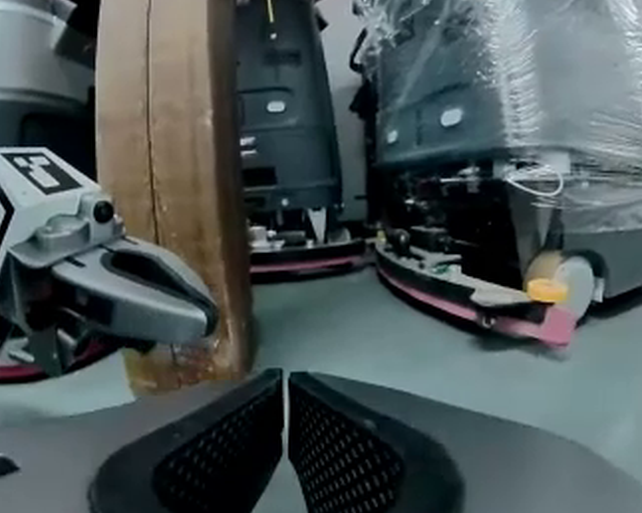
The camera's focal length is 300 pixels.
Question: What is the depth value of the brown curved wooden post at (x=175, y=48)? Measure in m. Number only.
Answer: 0.270

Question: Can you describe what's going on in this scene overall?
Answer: Dark gripper jaws point forward over a pale greenish floor, with a second grey gripper bearing a black-and-white marker at the left. Beyond them is a brown wooden post, and large dark grey machines with pinkish-red strips near the floor stand behind it. The machine on the right is partly covered in clear plastic wrap.

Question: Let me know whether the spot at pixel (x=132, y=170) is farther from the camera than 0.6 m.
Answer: no

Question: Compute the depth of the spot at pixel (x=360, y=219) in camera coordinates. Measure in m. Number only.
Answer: 1.590

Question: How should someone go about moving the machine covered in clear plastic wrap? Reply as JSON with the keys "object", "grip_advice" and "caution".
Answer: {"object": "machine covered in clear plastic wrap", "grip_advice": "Push or guide it by a solid part of the body rather than pulling on the loose plastic", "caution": "Watch the low curved strip near the floor so it does not catch or bend"}

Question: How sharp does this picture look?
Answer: Somewhat soft and low-resolution.

